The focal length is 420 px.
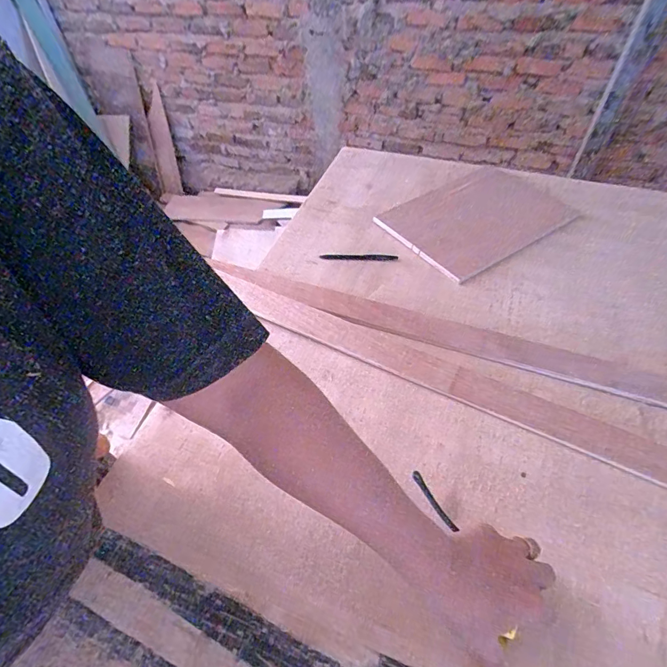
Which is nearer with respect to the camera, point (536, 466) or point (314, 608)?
point (314, 608)

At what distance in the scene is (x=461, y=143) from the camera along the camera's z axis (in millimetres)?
1749

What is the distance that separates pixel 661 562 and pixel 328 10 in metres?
1.810

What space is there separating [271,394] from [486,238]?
659mm

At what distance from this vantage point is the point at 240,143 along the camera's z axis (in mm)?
2034

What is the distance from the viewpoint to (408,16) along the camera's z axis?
149.3 cm

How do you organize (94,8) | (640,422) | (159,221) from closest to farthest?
(159,221)
(640,422)
(94,8)

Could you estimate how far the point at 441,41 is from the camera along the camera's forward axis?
154.7 centimetres

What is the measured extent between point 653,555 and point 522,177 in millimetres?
782

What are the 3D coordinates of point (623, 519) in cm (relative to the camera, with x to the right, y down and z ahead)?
(33.9, 21.8, 49.1)

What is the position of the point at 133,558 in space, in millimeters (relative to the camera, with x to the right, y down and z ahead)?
(-229, 258, 459)

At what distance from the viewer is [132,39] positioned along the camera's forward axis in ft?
5.811

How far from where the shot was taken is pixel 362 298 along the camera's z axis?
2.372 feet

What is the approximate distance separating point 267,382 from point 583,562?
1.358 ft

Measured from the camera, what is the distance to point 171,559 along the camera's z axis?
0.461 m

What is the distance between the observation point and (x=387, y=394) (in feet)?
1.995

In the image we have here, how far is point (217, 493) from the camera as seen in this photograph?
51.4cm

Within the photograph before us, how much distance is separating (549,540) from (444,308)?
1.187ft

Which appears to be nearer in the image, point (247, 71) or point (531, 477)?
point (531, 477)

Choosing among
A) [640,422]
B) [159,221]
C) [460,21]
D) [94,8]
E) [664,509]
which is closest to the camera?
[159,221]

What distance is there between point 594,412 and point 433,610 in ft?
1.121

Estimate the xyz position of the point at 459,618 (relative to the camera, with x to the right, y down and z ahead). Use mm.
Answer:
(127, 288, 414)

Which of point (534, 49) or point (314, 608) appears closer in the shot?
point (314, 608)
